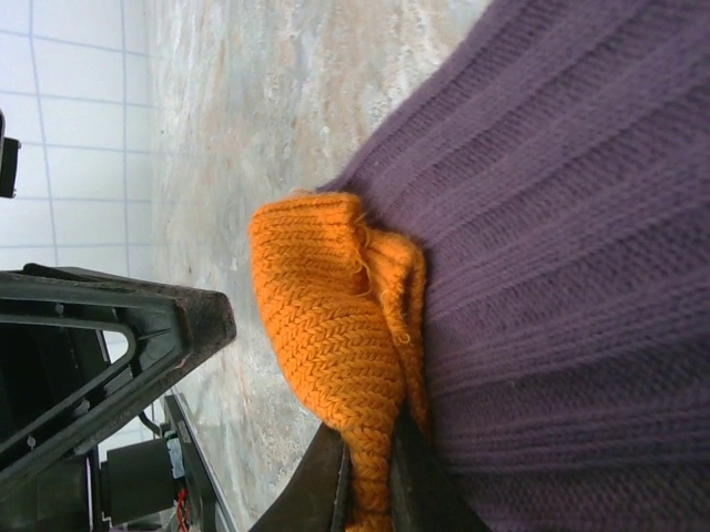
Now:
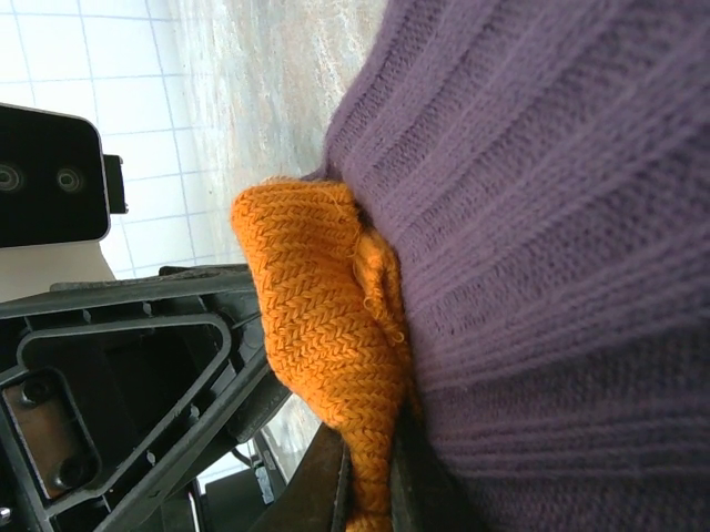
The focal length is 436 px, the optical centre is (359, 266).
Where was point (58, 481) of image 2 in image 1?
out of view
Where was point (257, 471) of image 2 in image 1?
[169, 442]
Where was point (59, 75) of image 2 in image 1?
out of view
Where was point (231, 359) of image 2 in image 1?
moved
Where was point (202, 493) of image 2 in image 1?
[102, 460]
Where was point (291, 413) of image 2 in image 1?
[231, 390]
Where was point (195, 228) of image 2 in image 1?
[132, 168]
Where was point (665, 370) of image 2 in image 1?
on the gripper
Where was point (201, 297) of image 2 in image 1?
moved
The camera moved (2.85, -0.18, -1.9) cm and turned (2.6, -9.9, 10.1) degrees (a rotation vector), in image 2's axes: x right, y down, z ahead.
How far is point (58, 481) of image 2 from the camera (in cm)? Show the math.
Match in image 1: out of view, so can't triangulate
Depth by eye ≈ 10.0 cm
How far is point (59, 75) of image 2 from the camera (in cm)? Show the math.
Match in image 1: out of view, so can't triangulate
Depth by eye ≈ 62.1 cm
